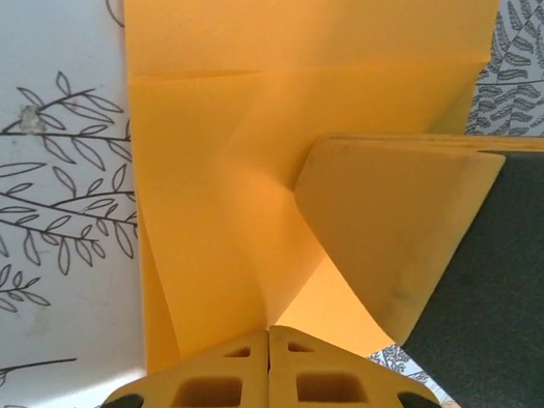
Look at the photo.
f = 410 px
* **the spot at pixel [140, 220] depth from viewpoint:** 7.8 centimetres
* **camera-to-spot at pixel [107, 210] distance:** 7.4 centimetres
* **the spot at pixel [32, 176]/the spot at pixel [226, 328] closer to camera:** The spot at pixel [32, 176]
